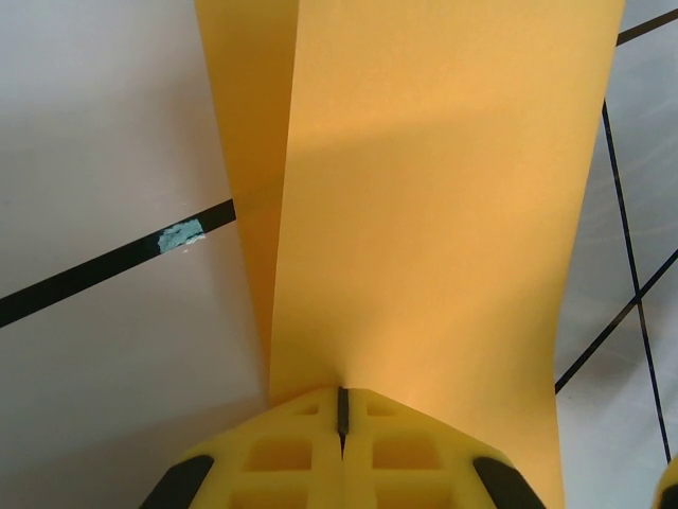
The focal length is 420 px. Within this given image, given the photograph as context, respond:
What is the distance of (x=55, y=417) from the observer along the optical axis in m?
0.068

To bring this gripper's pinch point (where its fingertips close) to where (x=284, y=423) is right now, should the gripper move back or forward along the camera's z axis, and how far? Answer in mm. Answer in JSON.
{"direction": "back", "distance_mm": 19}

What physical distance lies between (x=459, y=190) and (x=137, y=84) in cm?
7.8

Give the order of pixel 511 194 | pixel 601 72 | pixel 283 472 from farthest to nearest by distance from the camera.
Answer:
pixel 601 72
pixel 511 194
pixel 283 472

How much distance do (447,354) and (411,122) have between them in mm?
61

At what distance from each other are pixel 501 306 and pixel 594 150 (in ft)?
0.243

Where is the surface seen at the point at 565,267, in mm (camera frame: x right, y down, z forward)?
(78, 4, 143)

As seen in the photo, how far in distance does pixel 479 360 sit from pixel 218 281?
0.079 m

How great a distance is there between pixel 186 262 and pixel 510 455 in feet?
0.385

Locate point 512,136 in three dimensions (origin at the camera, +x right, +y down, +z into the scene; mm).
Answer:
(51, -35, 122)

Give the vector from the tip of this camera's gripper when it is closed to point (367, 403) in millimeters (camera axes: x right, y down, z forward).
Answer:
(5, -5, -11)

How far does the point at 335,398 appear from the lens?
0.084 meters

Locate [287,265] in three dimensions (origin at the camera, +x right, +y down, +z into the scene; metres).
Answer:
(-0.010, 0.002, 0.085)

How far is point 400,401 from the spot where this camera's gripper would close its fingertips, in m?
0.019

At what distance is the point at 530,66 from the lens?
0.405 ft

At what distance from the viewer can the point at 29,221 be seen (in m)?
0.064

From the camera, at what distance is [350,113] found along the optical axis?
0.088 m

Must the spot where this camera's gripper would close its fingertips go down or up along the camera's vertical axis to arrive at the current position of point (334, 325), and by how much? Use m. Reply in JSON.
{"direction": "up", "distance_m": 0.019}

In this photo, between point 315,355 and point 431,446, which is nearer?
point 431,446

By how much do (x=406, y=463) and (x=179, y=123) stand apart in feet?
0.239

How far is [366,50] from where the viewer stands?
8.8 centimetres

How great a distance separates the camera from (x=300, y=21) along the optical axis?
7.9 cm

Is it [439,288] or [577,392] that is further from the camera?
[577,392]

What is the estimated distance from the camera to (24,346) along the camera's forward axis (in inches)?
2.56

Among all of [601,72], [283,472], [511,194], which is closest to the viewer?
[283,472]

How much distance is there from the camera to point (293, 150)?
8.3 centimetres

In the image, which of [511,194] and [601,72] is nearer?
[511,194]
